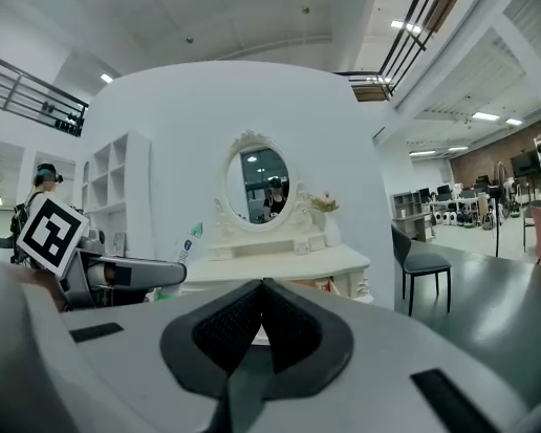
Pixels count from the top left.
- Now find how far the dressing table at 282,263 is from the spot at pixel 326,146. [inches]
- about 31.6 inches
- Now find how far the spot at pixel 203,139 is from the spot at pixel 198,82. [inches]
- about 26.9 inches
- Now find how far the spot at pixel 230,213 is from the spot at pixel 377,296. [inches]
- about 46.9 inches
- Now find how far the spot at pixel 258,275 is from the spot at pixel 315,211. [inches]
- about 21.5 inches
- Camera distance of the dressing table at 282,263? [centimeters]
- about 73.9 centimeters
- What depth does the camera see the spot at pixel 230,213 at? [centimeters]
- about 104.5 centimeters
